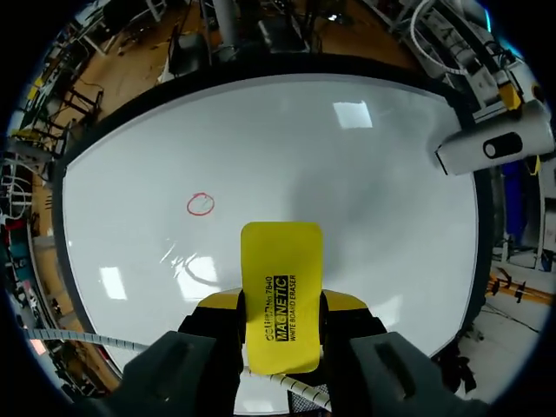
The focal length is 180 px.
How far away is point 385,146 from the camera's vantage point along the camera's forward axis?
0.676 feet

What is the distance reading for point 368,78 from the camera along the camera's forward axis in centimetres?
20.5

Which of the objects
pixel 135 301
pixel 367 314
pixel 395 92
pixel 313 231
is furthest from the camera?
pixel 395 92

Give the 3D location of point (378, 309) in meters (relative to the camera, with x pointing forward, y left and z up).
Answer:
(0.206, -0.135, -0.137)

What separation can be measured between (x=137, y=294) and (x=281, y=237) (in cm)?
25.3

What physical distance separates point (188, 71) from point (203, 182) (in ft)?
0.631

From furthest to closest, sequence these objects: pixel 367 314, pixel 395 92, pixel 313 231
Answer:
pixel 395 92 > pixel 313 231 > pixel 367 314

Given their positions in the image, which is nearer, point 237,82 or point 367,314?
point 367,314

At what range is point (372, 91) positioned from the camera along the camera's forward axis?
0.205 meters

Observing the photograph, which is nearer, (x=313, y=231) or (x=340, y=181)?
(x=313, y=231)

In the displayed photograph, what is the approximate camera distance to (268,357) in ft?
0.279

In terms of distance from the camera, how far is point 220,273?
0.638ft

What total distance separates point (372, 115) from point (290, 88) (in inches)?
4.59

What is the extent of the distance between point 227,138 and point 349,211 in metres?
0.166

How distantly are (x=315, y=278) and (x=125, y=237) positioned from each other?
25.5 centimetres

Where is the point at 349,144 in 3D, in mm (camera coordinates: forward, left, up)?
(203, -82, 83)

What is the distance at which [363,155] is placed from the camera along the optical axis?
20.4cm

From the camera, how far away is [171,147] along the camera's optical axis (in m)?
0.190

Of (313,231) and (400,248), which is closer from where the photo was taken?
(313,231)

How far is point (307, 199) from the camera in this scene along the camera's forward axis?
20.0 centimetres

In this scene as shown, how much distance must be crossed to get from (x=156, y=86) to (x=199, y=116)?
127mm

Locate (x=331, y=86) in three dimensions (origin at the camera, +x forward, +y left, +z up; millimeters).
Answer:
(202, -67, 173)

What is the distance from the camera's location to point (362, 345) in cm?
4.9
